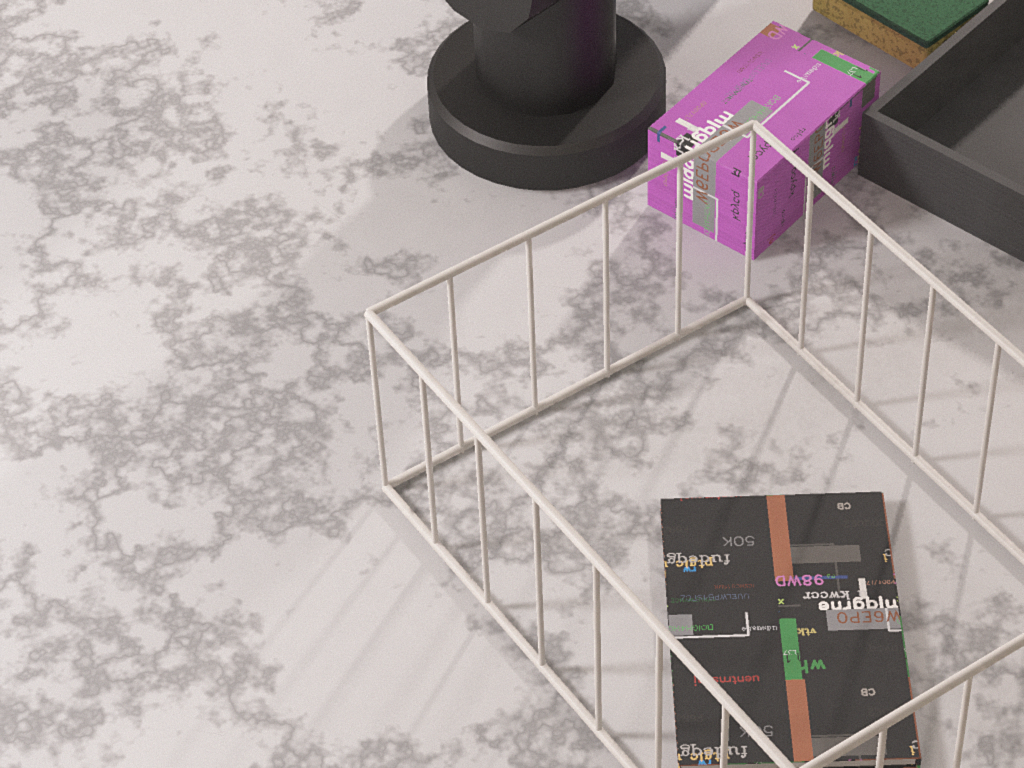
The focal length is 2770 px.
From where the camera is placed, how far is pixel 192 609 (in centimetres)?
142.5

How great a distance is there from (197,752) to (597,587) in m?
0.229

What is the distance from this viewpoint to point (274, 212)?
1630 millimetres

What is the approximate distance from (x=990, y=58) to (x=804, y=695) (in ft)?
1.644

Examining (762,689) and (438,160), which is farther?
(438,160)

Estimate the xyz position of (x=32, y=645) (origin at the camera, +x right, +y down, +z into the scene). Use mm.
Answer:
(-244, 133, 1413)

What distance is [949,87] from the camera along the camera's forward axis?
1663 mm

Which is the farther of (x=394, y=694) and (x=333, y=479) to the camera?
(x=333, y=479)

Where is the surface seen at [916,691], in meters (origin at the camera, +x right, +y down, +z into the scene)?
(0.200, 0.152, 1.375)

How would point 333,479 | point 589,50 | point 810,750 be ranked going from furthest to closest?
point 589,50 > point 333,479 > point 810,750

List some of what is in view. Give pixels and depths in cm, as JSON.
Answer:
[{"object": "box", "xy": [786, 102], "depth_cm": 159.0}]

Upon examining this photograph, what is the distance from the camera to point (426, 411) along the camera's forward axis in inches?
53.95

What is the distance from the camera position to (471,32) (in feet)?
5.522

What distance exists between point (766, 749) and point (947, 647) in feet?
0.765

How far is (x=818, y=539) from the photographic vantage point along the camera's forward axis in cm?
143.2

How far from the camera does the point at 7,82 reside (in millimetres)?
1719

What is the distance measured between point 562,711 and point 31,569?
0.293m

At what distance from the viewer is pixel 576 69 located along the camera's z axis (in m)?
1.607
